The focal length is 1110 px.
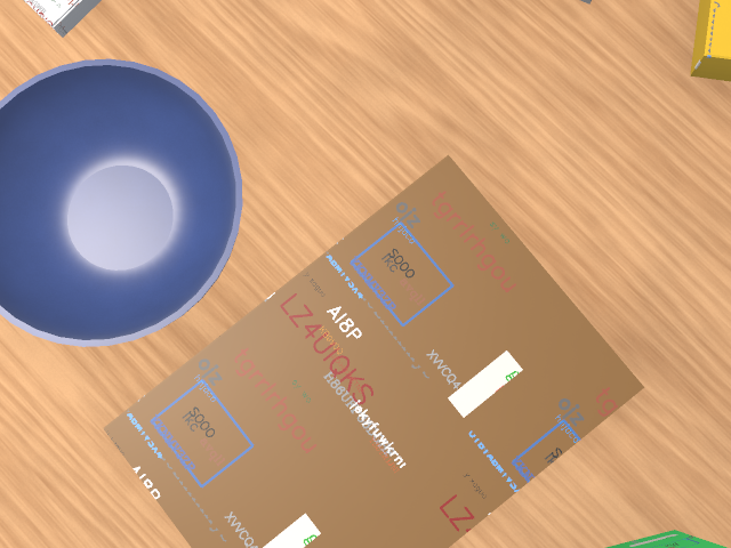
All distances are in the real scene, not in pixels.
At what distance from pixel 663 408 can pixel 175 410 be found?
0.229 meters

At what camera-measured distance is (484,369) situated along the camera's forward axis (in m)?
0.514

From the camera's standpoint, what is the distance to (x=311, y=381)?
51.8cm

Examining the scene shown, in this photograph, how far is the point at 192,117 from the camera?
527mm

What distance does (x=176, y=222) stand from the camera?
0.542 meters

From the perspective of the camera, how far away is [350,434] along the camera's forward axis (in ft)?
1.683

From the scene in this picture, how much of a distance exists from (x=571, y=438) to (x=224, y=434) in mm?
161

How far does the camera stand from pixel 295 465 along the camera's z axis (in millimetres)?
512

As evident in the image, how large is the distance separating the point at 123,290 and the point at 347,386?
12.0 cm

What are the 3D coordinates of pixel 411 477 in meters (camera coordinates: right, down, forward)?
(0.021, 0.094, 0.508)

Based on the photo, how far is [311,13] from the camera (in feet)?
1.834

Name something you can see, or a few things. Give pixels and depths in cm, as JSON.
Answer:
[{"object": "bowl", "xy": [97, 202], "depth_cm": 54.6}, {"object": "book", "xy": [379, 388], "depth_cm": 51.5}]

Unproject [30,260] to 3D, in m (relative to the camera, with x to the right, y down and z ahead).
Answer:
(-0.162, -0.006, 0.535)

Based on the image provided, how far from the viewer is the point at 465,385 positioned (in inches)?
20.21

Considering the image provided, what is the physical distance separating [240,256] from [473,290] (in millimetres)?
115
